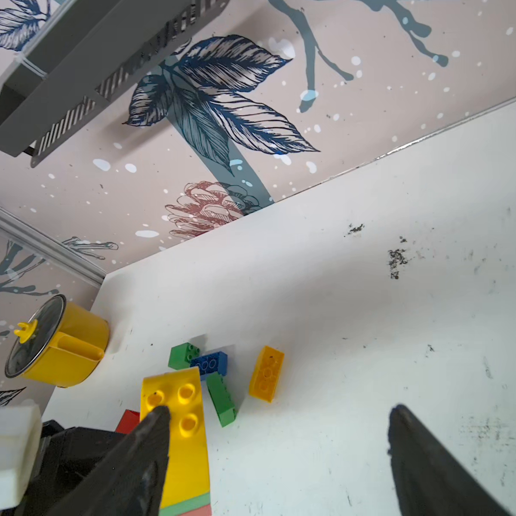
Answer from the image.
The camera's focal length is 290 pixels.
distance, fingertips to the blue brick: 0.401 m
